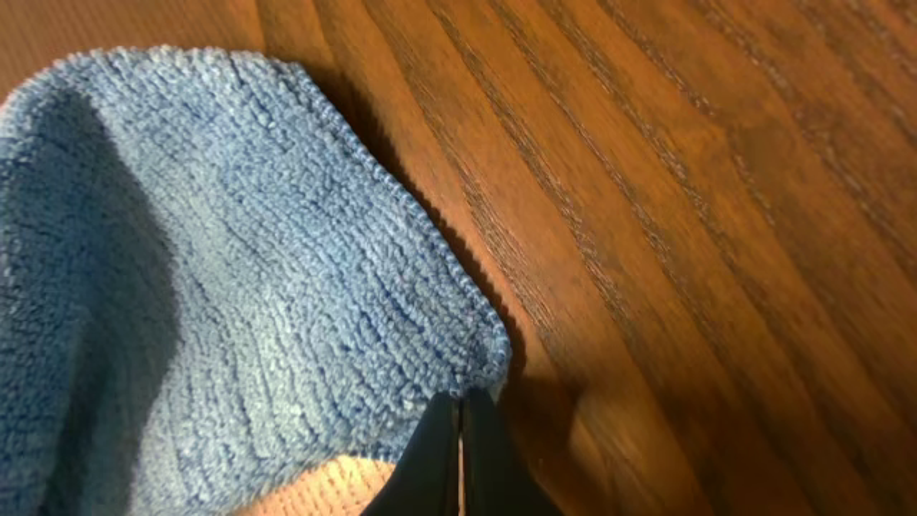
Prompt: If I'm the end effector, what's the offset to the cloth @ (247, 313) from my fingertips?
Response: 0.054 m left / 0.008 m up / 0.031 m forward

